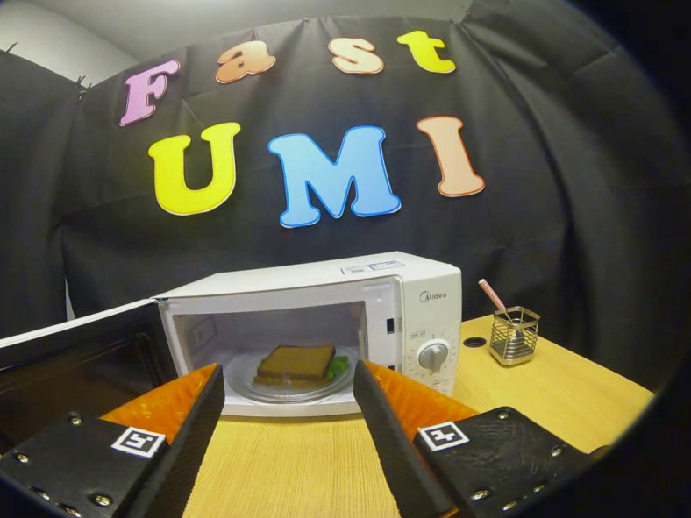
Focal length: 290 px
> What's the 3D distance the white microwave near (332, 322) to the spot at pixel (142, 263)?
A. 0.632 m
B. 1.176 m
A.
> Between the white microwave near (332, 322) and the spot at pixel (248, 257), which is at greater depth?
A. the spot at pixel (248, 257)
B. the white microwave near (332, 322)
A.
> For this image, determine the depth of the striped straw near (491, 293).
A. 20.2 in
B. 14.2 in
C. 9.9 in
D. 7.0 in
A.
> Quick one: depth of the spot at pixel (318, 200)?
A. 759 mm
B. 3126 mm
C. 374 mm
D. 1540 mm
A.
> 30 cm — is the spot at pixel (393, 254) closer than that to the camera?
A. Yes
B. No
B.
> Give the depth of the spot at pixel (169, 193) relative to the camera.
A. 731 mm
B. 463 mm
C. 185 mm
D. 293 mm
A.
